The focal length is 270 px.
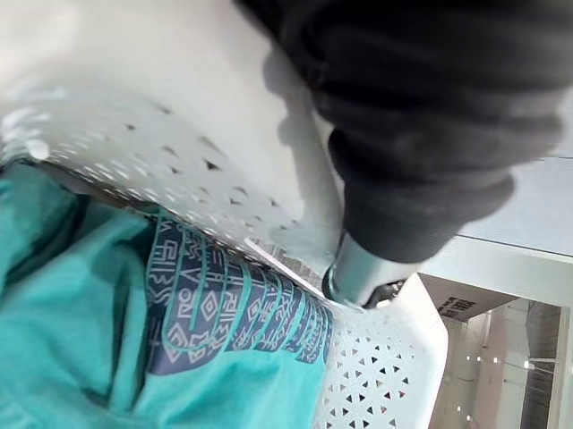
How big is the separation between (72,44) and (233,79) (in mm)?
37

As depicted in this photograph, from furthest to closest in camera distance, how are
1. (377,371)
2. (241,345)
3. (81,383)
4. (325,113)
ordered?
1. (377,371)
2. (241,345)
3. (81,383)
4. (325,113)

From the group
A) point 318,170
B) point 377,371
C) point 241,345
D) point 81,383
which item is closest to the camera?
point 318,170

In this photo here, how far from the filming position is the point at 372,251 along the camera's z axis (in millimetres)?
84

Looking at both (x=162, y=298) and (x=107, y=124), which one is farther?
(x=162, y=298)

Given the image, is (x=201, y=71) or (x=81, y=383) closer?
(x=201, y=71)

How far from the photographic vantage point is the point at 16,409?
0.323 ft

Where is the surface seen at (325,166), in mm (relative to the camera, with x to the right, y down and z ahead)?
(9, -16, 78)

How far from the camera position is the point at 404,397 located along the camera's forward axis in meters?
0.213

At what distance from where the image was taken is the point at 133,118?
81mm

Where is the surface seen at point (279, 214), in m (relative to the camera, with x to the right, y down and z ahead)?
(-0.005, -0.003, 0.100)

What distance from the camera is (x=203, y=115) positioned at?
2.82 inches

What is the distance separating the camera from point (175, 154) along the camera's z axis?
9.1 centimetres

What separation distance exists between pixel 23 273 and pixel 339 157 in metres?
0.131

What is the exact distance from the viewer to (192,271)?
12.6cm

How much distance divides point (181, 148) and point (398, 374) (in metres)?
0.230

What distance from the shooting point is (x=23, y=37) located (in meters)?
0.058

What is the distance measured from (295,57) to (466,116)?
34 millimetres

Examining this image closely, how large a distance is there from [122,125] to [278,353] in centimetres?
15.1

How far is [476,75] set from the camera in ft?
0.126

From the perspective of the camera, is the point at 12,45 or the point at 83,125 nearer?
the point at 12,45

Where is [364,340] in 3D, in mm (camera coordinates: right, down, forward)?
(60, 100, 228)

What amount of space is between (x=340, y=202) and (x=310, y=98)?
0.104 feet
